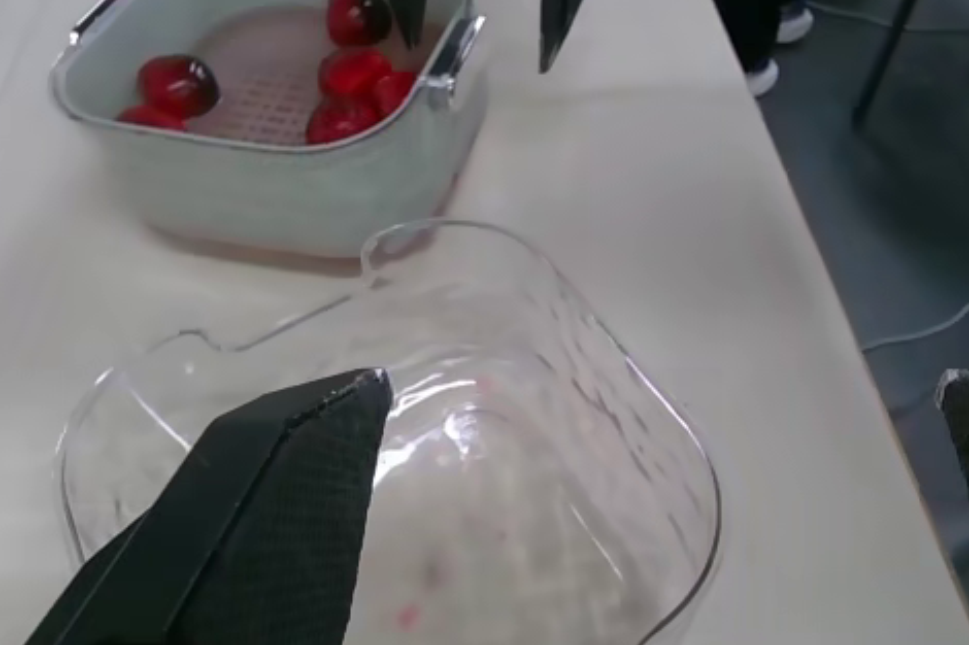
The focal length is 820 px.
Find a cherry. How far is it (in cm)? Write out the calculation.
Position in the image: (180, 87)
Opposite edges: (140, 93), (215, 78)
Apparent size = √((215 - 140)² + (93 - 78)²) = 76 px
Physical size ≈ 3.1 cm
Distance = focal length · physical size / apparent size = 820 · 3.1 / 76 = 33.4 cm
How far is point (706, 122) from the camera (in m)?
0.411
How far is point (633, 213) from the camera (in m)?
0.369
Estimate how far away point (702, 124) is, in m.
0.409
